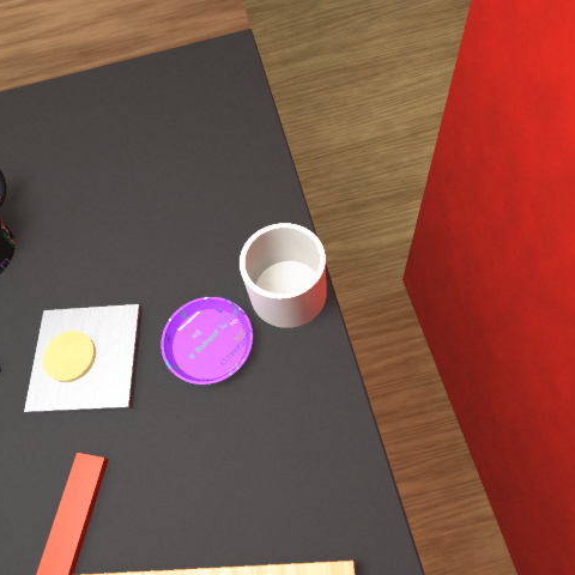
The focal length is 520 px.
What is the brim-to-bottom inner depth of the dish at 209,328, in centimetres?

approximately 1 cm

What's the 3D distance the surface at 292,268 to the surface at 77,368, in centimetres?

approximately 20 cm

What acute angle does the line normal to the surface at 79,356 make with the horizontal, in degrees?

approximately 90 deg

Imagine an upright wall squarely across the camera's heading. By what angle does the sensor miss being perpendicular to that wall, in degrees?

approximately 27 deg

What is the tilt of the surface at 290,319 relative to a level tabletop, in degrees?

approximately 90 deg

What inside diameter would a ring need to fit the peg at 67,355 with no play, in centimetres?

approximately 4 cm

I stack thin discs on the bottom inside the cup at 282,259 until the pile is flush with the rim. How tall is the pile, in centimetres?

approximately 6 cm

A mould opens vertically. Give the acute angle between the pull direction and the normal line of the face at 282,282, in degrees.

approximately 0 deg

